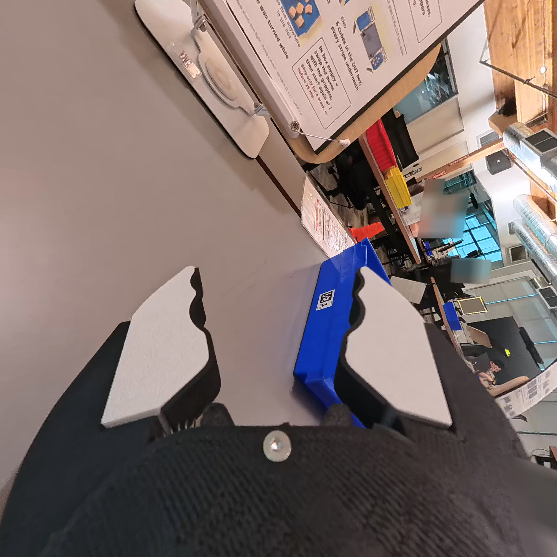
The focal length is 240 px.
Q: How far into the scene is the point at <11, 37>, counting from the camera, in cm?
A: 17.9 centimeters
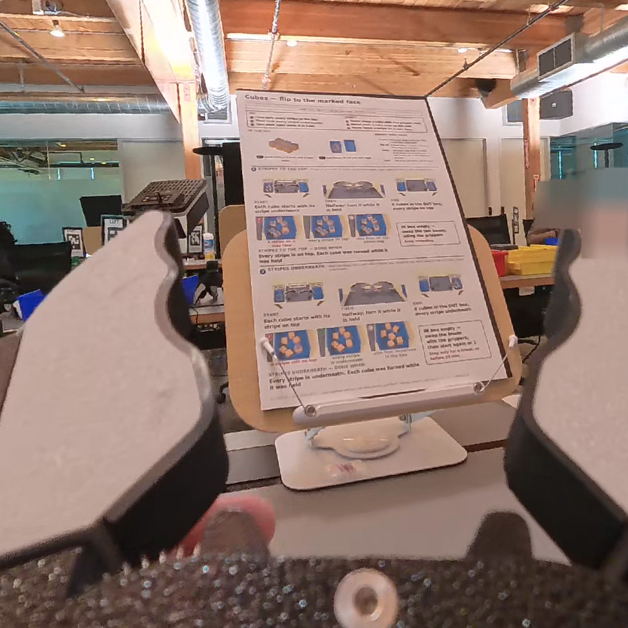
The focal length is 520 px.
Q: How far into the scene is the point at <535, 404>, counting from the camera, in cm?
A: 7.2 centimeters
